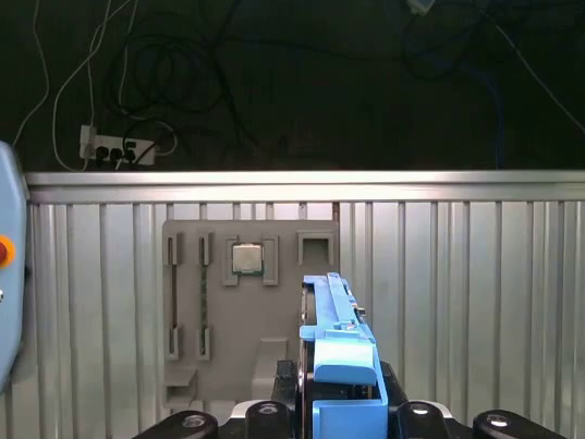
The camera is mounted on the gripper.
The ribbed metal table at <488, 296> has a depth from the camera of 20.5 inches.
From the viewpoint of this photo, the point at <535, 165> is 53.1 inches away.
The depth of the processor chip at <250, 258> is 19.8 inches.
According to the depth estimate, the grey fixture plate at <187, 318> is 20.4 inches from the camera.
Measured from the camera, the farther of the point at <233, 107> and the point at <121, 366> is the point at <233, 107>.
